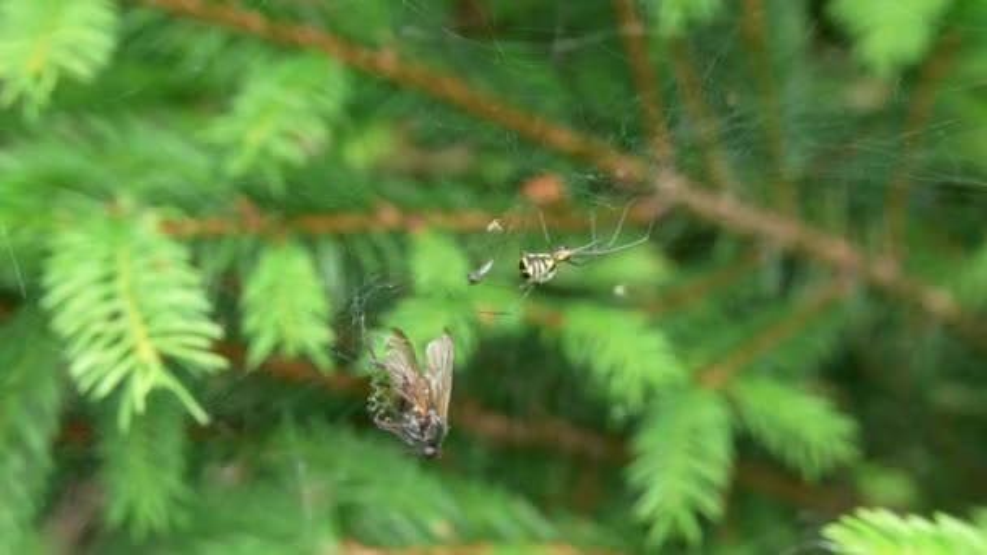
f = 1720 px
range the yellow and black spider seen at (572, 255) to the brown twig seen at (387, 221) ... 3cm
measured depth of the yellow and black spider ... 24cm
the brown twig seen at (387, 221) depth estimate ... 24cm
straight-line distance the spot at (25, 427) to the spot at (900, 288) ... 14cm
